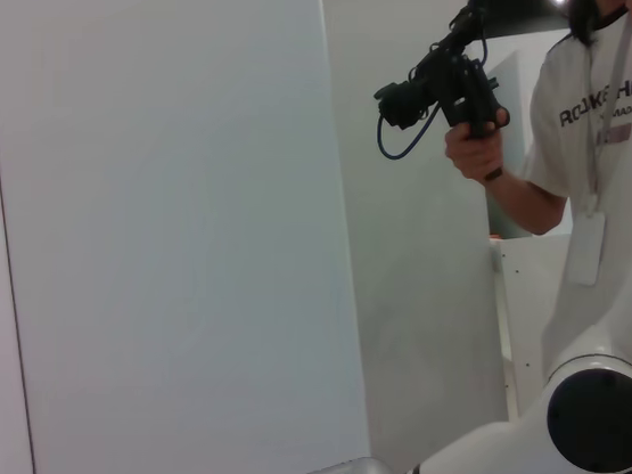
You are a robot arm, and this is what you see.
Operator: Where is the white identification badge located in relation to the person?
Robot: The badge hangs from a lanyard in front of the person's shirt.
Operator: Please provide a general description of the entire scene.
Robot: A person in a light T-shirt with dark lettering stands at the right, holding a black device with a cable. Part of a white robot arm with a round black cap is visible at the lower right. Large, plain, pale panels fill most of the background.
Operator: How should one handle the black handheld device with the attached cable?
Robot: Hold it firmly by the grip and avoid pulling the cable.
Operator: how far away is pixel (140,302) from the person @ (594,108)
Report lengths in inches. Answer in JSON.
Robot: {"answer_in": 29.2}
